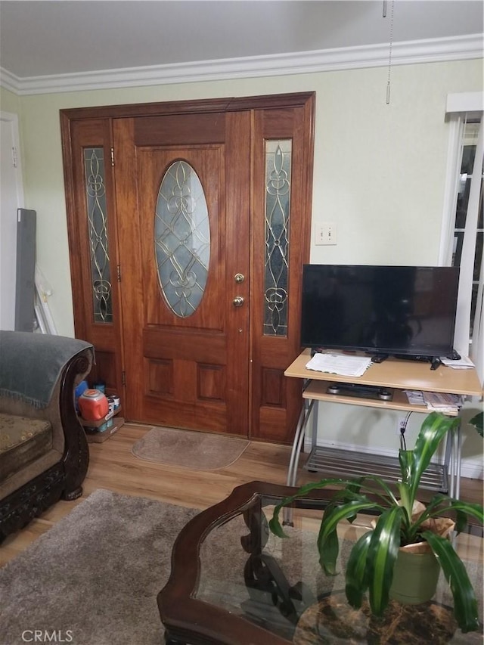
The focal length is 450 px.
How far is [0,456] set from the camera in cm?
186

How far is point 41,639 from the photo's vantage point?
1.51 m

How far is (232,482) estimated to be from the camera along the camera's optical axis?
247 centimetres

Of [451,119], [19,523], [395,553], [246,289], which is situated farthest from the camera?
[246,289]

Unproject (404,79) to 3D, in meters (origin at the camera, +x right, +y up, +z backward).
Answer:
(0.85, 1.26, -2.36)

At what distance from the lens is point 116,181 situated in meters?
2.94

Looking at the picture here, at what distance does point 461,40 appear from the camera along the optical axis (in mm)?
2211

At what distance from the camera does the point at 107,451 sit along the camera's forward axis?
2809 millimetres

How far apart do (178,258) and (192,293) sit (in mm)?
240

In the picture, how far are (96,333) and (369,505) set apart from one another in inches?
97.7

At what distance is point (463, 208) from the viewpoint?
2426 mm

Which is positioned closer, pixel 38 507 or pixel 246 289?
pixel 38 507

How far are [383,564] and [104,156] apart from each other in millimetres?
2801

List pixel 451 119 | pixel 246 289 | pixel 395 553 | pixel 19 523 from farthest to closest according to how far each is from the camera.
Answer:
pixel 246 289, pixel 451 119, pixel 19 523, pixel 395 553

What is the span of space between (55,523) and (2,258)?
1.75 meters

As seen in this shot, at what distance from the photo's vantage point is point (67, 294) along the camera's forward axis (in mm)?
3193

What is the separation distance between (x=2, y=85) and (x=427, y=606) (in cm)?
343

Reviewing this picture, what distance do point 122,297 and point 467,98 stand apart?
2.29m

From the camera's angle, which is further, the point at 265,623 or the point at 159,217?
the point at 159,217

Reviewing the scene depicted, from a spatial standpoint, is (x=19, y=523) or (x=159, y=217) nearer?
(x=19, y=523)

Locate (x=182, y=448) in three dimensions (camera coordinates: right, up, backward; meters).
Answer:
(-0.37, -0.79, -2.85)

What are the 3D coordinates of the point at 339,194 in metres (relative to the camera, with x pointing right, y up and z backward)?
(0.55, 0.72, -2.54)

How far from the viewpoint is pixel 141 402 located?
3.19m
